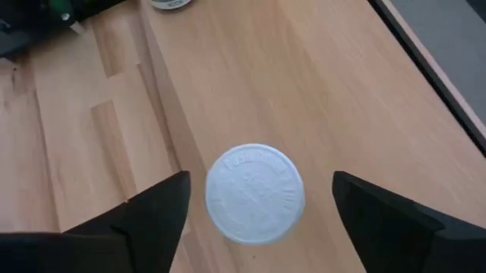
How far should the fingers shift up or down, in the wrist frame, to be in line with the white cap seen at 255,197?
down 5 millimetres
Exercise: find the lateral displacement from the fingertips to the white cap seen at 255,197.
left 4 millimetres
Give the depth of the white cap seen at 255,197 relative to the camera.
105 millimetres
